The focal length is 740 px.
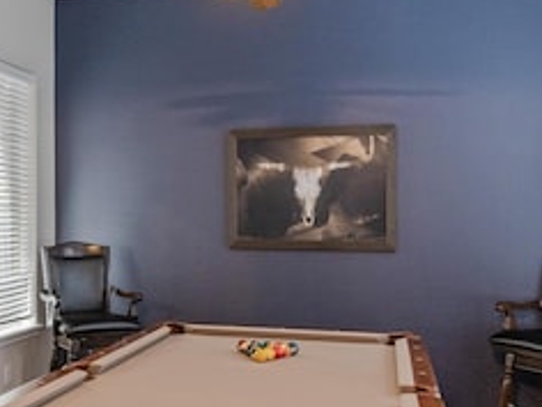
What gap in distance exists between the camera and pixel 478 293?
15.6 feet

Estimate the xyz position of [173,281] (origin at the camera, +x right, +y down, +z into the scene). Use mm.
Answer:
(-682, 543, 5048)

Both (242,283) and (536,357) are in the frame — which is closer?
(536,357)

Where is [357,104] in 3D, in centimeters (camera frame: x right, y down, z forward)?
(51, -61, 492)

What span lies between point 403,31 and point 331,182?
3.33ft

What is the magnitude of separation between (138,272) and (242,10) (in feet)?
6.17

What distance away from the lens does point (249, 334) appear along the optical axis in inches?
140

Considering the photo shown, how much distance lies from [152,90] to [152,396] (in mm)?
3231

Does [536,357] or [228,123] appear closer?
[536,357]

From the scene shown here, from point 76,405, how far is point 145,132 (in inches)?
128

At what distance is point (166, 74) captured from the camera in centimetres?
512

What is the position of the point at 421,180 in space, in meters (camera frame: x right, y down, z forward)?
(0.90, -0.12, 4.84)

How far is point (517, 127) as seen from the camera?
4.78 m

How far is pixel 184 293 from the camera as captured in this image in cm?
503

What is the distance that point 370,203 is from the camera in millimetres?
4865

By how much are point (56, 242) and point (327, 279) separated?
75.8 inches

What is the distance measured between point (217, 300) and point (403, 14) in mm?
2142

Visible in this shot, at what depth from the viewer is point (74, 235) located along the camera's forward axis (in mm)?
5147

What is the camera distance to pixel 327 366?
2.83 metres

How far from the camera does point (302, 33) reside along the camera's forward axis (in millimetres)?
4986

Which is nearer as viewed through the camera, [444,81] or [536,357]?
[536,357]
